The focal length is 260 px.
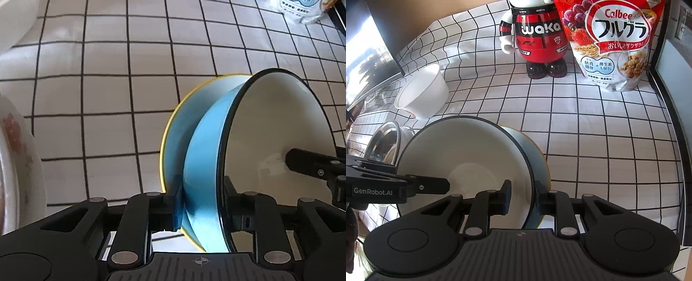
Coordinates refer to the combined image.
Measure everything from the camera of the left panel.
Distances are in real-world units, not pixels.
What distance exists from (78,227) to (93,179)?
125mm

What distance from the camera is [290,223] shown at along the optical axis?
87mm

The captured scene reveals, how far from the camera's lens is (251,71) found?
0.26 meters

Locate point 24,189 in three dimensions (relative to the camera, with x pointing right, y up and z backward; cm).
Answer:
(-9.9, -3.4, -15.1)

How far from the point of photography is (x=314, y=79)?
0.29m

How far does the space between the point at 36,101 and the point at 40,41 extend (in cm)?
6.1

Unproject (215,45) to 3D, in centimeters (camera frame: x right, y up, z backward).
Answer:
(4.4, 10.0, -26.0)

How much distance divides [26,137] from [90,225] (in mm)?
115

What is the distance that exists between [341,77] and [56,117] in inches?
14.45

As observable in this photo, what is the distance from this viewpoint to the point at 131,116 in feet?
0.71

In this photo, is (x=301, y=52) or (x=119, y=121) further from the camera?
(x=301, y=52)

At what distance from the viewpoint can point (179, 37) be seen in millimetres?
249

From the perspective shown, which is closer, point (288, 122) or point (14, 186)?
point (14, 186)

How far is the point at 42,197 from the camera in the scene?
15.1 centimetres

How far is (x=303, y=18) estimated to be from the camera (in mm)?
299

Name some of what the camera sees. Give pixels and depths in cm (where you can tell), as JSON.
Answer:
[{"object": "checked tablecloth", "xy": [117, 85], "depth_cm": 21.9}, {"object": "yellow-rimmed plate", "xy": [172, 141]}, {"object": "blue bowl", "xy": [200, 168]}]

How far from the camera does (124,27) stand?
0.23 meters

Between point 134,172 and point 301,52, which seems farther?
point 301,52
